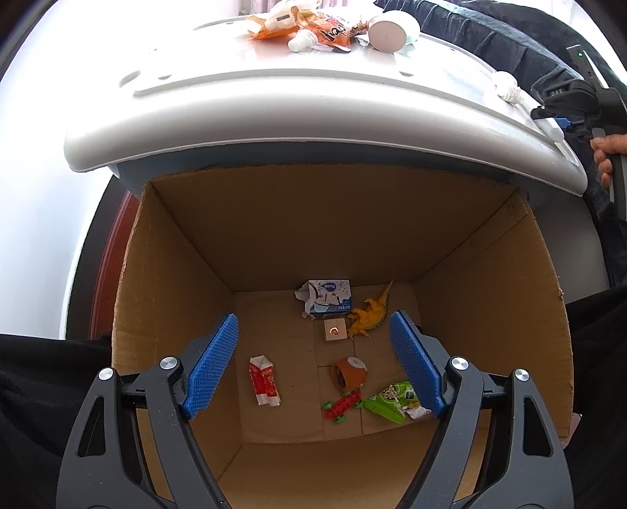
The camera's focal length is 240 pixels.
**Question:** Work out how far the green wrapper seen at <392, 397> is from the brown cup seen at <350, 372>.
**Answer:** about 8.4 centimetres

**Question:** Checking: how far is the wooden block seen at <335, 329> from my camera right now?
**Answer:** about 37.7 centimetres

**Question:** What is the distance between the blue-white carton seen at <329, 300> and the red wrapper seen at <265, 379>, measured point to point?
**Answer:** about 16.9 centimetres

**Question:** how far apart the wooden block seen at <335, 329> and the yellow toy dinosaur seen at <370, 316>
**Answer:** about 6.3 centimetres

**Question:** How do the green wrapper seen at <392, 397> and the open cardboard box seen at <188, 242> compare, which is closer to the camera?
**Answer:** the open cardboard box

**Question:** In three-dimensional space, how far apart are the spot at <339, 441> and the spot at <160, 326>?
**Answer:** about 34.4 centimetres

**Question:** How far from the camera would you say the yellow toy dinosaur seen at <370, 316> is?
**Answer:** about 38.8 centimetres

